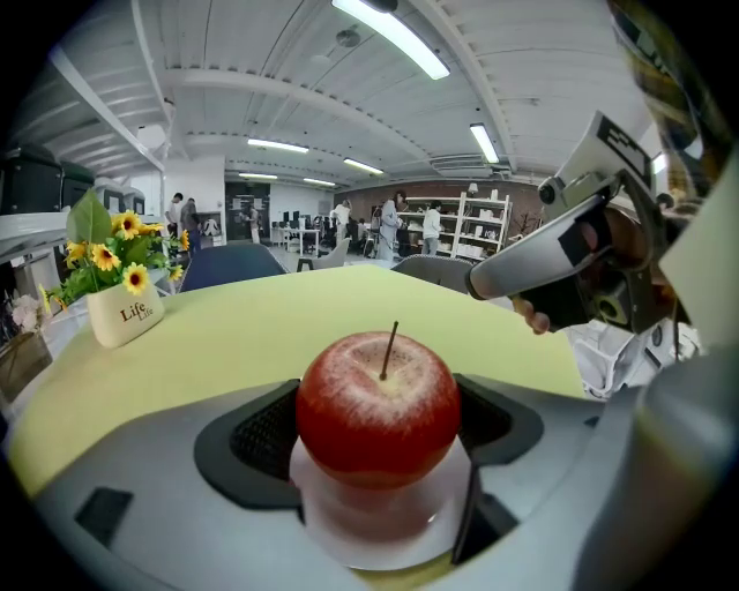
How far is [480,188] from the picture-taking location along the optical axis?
351.5 centimetres

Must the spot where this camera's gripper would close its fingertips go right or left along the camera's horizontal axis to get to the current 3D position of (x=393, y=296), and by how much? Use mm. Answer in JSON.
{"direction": "right", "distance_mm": 36}

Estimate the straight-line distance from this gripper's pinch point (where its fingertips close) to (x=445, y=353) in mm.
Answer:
126

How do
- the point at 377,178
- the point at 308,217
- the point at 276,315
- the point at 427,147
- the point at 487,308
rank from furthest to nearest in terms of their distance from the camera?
the point at 377,178 → the point at 308,217 → the point at 427,147 → the point at 487,308 → the point at 276,315

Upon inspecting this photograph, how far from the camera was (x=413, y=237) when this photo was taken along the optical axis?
4676 millimetres

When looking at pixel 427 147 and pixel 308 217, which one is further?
pixel 308 217

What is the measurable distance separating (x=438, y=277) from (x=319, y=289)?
469mm

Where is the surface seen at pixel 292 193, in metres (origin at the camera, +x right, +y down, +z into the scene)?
(-2.838, -3.612, 5.396)

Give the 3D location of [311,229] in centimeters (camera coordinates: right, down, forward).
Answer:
(-182.8, -195.7, 487.4)

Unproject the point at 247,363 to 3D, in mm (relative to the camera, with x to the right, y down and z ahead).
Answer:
(-129, 71, 151)

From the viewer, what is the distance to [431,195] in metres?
4.381

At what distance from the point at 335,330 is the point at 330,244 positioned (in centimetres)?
579.5

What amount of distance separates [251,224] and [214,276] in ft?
21.326

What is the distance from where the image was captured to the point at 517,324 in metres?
0.285

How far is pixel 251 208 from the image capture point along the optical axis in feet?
16.975

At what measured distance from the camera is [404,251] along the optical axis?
15.800ft

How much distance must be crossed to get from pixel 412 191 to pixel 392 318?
556.2 centimetres

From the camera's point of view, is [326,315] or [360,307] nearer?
[326,315]

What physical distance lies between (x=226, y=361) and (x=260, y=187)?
292.06 inches

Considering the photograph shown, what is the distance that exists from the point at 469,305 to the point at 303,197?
6.821 meters

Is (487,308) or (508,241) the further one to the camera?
(508,241)

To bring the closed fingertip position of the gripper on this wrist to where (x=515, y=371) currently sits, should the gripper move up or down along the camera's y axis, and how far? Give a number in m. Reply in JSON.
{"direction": "down", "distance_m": 0.043}

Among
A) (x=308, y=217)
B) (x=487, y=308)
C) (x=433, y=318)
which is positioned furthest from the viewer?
(x=308, y=217)

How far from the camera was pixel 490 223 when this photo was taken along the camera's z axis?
3.398m

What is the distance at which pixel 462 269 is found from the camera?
0.637 meters

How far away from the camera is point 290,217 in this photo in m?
5.337

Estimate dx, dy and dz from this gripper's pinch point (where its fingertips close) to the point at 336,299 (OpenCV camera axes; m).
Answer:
(-0.076, -0.044, 0.217)
